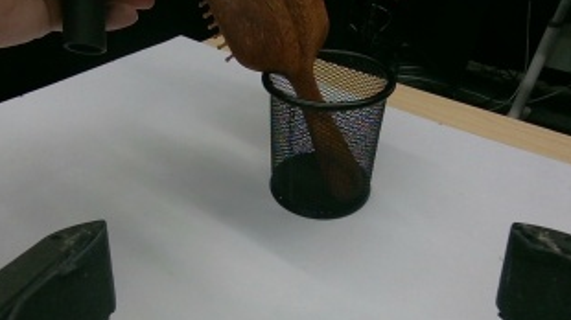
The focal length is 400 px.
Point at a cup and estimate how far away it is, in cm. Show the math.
Location: (319, 186)
Edge pixels: (326, 50), (339, 215)
Span in pixels = sqrt((339 - 326)^2 + (215 - 50)^2) = 166 px
Actual span: about 12.6 cm
Depth = focal length * actual span / span in pixels = 400 * 12.6 / 166 = 30.4 cm
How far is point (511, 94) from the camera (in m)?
1.714
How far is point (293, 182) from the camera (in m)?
0.295
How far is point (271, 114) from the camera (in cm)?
28.2
